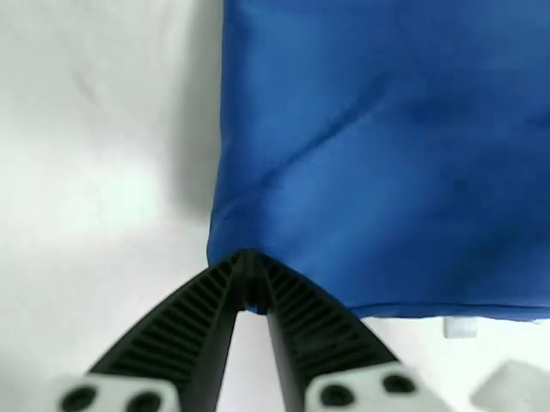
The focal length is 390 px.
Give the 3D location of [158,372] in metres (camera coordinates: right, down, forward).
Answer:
(-0.024, 0.034, 0.081)

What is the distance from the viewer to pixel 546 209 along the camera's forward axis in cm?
17.2

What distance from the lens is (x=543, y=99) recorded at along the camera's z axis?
0.544ft

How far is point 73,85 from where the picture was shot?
5.88 inches

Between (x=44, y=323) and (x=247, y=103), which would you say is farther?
(x=44, y=323)

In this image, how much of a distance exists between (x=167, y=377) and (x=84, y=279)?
0.368 feet

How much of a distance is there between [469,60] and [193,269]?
0.482 feet

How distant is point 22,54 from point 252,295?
0.124 metres

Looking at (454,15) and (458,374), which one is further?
(458,374)

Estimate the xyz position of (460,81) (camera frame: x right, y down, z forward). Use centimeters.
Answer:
(7.7, -5.2, 16.1)

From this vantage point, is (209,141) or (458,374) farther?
(458,374)

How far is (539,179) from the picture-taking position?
0.173m

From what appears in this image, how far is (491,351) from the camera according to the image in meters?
0.203

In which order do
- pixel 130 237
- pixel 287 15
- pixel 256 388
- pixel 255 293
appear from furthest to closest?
pixel 256 388
pixel 130 237
pixel 287 15
pixel 255 293

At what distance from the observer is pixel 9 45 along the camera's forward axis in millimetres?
144

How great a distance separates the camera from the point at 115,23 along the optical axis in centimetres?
14.5

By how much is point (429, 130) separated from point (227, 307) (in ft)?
0.375

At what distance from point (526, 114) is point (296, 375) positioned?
0.508 feet

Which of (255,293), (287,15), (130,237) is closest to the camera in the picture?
(255,293)

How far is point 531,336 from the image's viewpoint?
0.202m

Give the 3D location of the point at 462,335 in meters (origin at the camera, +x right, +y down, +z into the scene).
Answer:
(0.095, 0.066, 0.198)

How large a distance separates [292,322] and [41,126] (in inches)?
4.98

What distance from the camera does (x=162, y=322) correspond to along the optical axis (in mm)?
94
